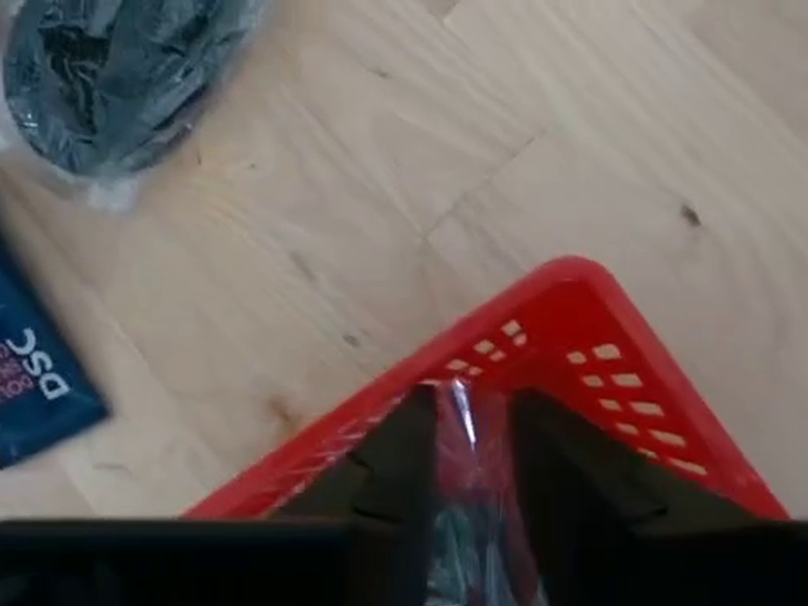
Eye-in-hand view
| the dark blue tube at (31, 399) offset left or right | Left by 134 millimetres. |
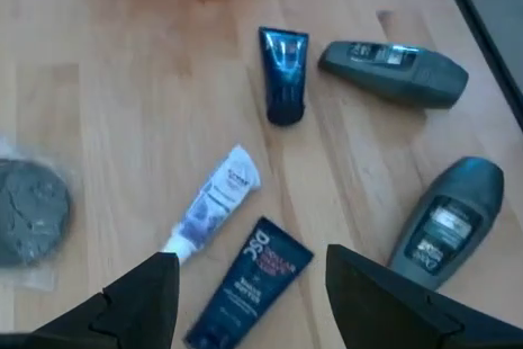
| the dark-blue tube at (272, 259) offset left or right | Right by 27 millimetres. |
